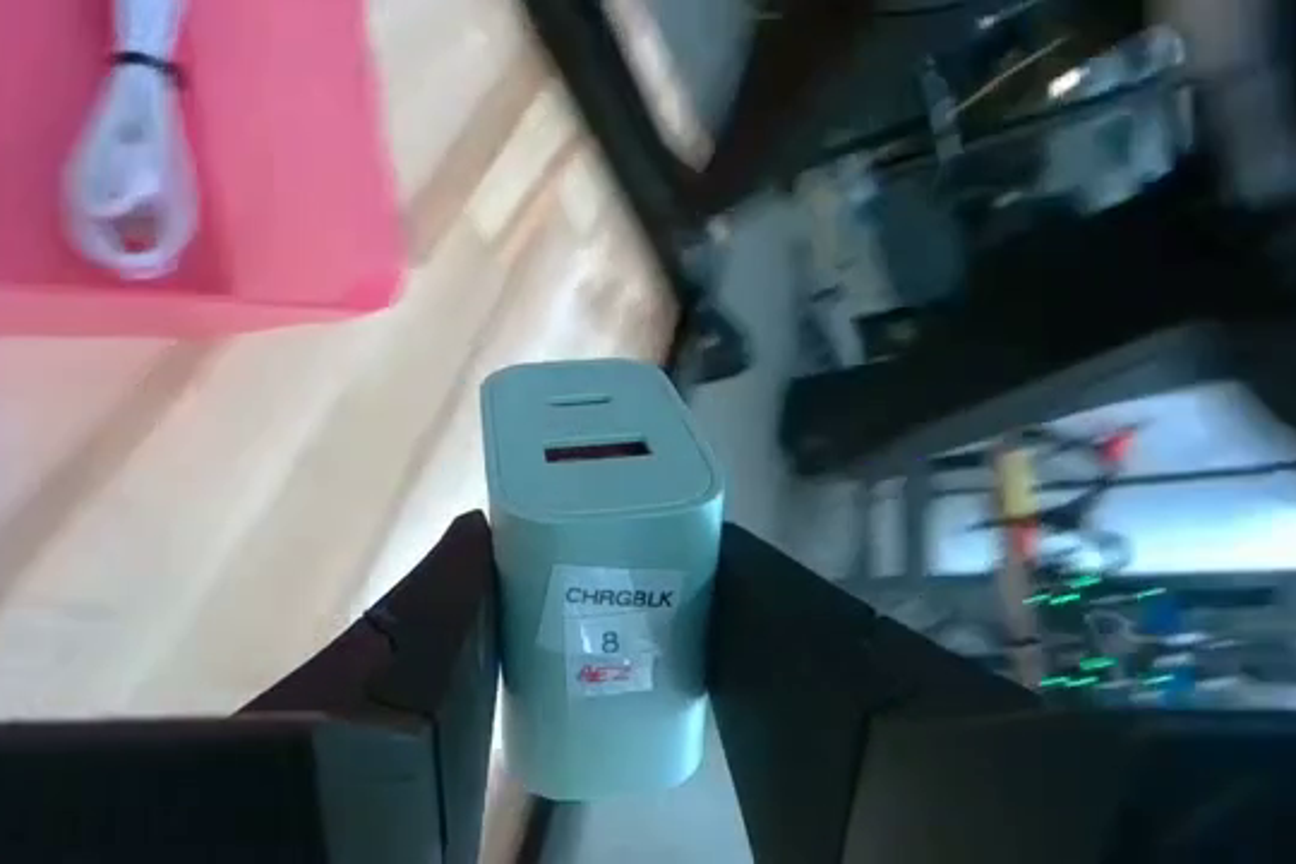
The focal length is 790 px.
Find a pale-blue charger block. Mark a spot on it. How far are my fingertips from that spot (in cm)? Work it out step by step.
Where the fingertips would meet: at (612, 563), depth ≈ 10.9 cm
Pale-blue charger block: at (591, 572), depth ≈ 8.4 cm
Ahead = object depth − fingertip depth = 8.4 − 10.9 = -2.5 cm
Right of the fingertips ≈ -0.5 cm
Down from the fingertips ≈ -0.3 cm
Distance = √(ahead² + right² + down²) = √((-2.5)² + (-0.5)² + (-0.3)²) = 2.6 cm
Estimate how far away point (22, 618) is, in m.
0.193
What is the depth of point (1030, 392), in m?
0.130
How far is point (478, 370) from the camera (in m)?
0.362
